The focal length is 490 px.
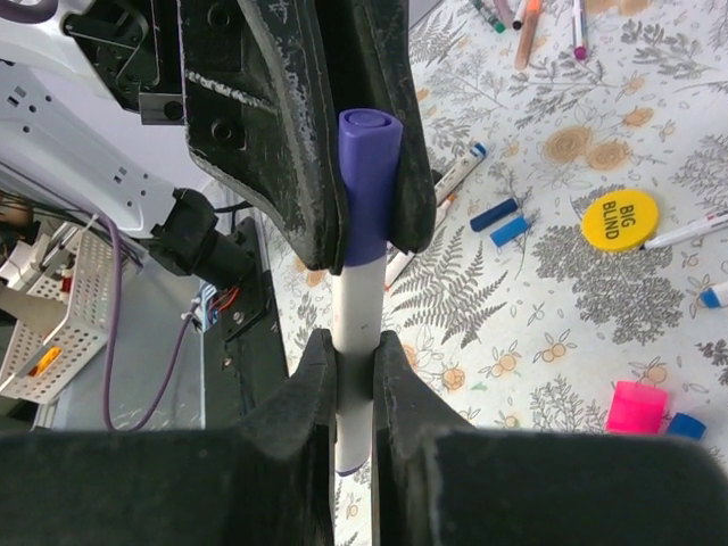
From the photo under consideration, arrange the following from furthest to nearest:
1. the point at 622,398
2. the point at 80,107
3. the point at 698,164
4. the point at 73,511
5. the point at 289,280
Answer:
the point at 80,107, the point at 289,280, the point at 698,164, the point at 622,398, the point at 73,511

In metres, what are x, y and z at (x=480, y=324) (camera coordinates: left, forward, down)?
(-0.091, 0.384, 0.040)

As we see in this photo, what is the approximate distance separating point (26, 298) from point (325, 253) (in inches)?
37.29

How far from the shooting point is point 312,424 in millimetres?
78

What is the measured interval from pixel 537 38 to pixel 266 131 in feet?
1.609

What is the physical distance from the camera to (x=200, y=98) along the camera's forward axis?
13.7 cm

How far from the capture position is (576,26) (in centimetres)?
47.5

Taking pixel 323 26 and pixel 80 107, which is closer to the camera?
pixel 323 26

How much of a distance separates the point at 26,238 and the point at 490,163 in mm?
1537

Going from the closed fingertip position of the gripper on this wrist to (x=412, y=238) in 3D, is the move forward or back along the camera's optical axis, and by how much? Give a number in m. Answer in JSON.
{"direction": "back", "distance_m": 0.051}

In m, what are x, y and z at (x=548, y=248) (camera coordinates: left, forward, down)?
(-0.142, 0.381, -0.019)

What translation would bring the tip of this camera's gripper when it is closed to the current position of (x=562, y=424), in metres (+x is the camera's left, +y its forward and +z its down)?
(-0.128, 0.161, 0.076)

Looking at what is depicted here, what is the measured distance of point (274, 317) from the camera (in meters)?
0.559

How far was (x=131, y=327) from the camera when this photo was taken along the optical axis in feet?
2.604

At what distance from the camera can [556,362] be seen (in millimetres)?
332

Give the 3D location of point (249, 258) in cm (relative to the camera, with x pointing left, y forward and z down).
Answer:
(14.8, 63.6, -1.8)

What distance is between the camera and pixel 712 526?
0.031m

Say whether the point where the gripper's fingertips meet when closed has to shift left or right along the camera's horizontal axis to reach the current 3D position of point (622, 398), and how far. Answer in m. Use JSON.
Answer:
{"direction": "right", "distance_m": 0.152}

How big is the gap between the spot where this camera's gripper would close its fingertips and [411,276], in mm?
312

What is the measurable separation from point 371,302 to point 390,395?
0.084ft

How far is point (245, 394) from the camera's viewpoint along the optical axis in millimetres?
522

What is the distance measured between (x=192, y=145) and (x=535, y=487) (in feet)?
0.440

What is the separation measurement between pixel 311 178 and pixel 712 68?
0.410 m

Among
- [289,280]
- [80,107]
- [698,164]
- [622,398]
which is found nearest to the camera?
[622,398]

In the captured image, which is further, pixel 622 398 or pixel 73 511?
pixel 622 398

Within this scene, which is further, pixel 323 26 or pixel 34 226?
pixel 34 226

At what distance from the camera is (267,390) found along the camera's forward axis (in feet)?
1.648
